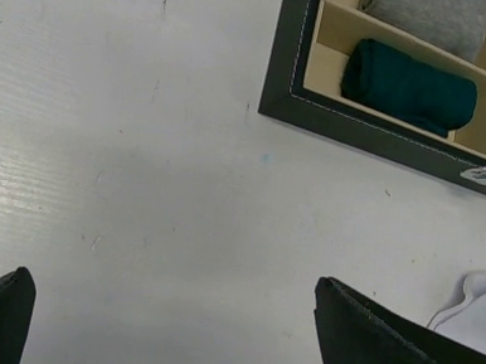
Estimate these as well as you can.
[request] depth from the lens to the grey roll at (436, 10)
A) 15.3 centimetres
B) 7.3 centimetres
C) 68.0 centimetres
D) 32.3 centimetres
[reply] D
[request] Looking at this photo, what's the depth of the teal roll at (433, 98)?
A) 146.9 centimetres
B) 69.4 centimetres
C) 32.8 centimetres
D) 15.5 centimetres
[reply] C
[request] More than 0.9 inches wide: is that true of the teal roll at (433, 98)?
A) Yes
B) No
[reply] A
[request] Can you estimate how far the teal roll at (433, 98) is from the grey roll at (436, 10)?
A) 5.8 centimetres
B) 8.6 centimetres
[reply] A
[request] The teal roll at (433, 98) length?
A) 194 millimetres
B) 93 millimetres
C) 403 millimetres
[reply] B
